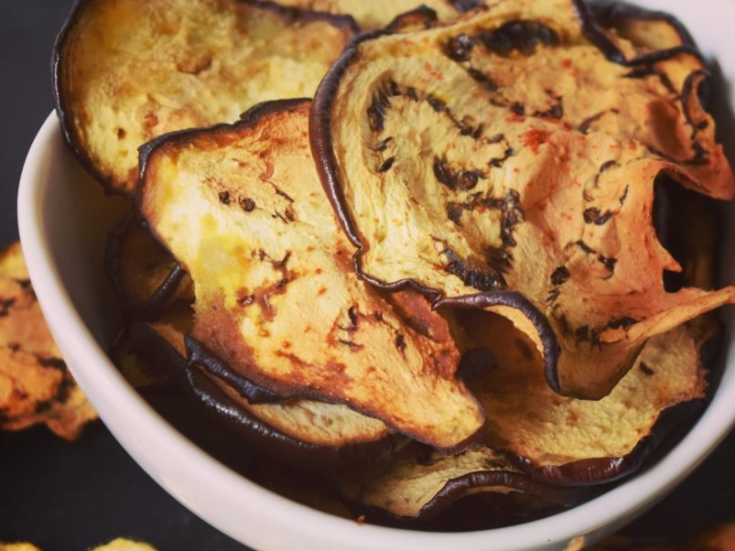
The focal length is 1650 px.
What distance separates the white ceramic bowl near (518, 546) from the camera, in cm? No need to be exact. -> 27 cm
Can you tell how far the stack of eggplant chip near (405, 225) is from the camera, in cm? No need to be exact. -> 27 cm
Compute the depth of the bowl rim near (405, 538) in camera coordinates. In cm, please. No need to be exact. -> 26 cm
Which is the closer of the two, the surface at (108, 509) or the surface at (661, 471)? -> The surface at (661, 471)
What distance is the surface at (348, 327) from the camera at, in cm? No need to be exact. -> 27 cm
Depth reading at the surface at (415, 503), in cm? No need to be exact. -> 27 cm
